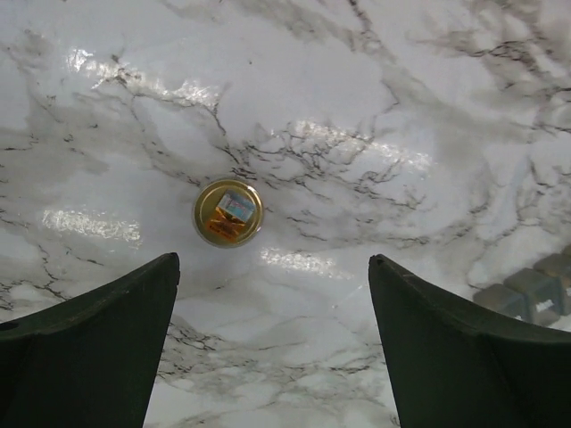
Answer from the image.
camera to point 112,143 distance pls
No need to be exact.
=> around 0.18 meters
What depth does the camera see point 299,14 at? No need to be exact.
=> around 0.19 meters
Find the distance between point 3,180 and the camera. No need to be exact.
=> around 0.17 meters
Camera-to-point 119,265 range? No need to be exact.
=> around 0.19 meters
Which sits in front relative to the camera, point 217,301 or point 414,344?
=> point 414,344
